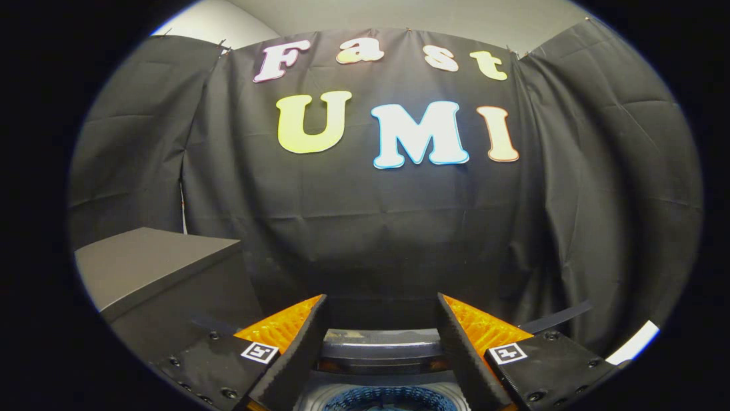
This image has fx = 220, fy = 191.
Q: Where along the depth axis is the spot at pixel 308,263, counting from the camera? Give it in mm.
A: I'd say 748 millimetres.
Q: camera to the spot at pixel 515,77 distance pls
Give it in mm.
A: The camera is 769 millimetres from the spot at pixel 515,77.
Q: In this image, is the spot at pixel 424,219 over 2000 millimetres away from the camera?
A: Nope.
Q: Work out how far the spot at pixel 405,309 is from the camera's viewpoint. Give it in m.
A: Looks like 0.723 metres.
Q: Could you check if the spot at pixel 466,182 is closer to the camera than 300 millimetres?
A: Nope.
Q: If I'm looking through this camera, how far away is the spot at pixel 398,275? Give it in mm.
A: Maybe 717 millimetres.
